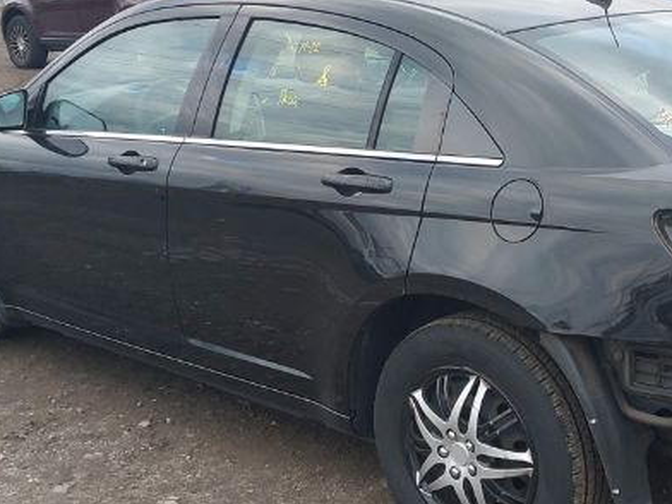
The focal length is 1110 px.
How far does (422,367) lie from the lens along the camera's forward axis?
314 cm

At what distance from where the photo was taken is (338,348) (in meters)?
3.41

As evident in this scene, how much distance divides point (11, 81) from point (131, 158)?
11.3 meters

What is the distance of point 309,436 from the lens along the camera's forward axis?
4.13 m

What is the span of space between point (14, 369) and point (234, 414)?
1124 mm

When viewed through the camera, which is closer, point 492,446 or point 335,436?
point 492,446

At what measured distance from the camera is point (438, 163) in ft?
10.3

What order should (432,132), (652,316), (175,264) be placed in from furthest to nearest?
(175,264) → (432,132) → (652,316)

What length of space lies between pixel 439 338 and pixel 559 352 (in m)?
0.38

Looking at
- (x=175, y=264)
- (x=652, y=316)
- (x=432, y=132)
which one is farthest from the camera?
(x=175, y=264)

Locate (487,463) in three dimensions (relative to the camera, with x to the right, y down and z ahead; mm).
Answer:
(422, 587, 3065)

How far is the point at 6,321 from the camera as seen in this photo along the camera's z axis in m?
4.89

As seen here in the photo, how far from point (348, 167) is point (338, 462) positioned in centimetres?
114

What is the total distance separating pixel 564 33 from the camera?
3.39 m

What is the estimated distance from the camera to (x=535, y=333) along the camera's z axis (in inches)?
114

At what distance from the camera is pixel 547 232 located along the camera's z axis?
2.85m

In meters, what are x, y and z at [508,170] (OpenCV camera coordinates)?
(0.47, -0.22, 2.99)

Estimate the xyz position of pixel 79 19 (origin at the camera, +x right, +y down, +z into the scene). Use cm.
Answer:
(-325, -297, 1445)

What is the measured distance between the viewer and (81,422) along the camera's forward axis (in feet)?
14.2

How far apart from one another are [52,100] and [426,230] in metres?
2.12

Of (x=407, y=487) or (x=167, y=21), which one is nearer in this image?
(x=407, y=487)

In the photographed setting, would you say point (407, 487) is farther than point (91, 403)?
No

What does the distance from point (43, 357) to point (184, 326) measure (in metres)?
1.33
